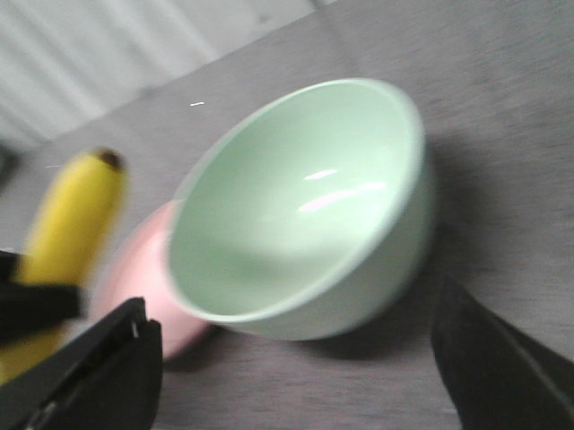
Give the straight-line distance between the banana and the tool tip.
Straight-line range from the fingertips to the banana: 15.6 centimetres.

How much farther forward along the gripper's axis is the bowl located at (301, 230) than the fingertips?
Along the tool axis, the bowl located at (301, 230) sits beyond the tool tip by 24.3 centimetres.

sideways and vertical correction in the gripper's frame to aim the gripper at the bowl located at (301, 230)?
To center the bowl located at (301, 230) on the tool axis, the gripper moves 1.0 centimetres to the right and 8.0 centimetres down.

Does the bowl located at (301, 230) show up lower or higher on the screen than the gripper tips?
In the image, the bowl located at (301, 230) appears higher than the gripper tips.

